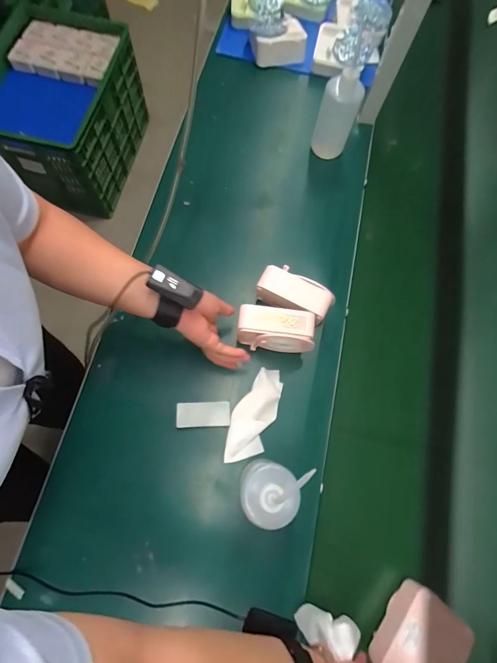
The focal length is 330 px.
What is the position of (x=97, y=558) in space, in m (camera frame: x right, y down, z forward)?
(-0.267, 0.401, 0.589)

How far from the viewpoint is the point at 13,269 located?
1.045 ft

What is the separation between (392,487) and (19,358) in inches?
25.29

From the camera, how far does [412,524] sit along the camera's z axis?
1.981ft

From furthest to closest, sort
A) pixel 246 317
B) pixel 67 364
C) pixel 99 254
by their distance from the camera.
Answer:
1. pixel 67 364
2. pixel 246 317
3. pixel 99 254

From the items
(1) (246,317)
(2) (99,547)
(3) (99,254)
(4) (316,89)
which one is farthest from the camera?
(4) (316,89)

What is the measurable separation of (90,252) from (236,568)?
0.59 meters

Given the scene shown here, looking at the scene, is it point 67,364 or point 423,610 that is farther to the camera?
point 67,364

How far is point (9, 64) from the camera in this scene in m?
1.26

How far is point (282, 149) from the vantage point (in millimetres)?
782

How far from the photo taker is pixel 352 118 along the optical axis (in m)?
0.64

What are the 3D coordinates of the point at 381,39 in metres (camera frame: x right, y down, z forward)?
(0.321, -0.702, 0.799)

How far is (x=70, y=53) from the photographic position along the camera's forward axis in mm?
1266

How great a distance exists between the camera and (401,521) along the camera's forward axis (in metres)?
0.61

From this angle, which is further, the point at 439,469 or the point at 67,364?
the point at 67,364

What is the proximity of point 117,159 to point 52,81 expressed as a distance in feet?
1.06

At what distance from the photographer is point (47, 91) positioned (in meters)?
1.29

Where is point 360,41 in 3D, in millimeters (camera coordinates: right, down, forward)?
(253, -654, 750)

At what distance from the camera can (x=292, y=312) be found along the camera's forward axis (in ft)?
1.77

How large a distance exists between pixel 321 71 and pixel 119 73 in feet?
3.00

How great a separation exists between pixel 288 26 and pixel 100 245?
30.22 inches

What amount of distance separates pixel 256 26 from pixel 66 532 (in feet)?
3.79

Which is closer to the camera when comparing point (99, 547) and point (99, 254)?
point (99, 254)
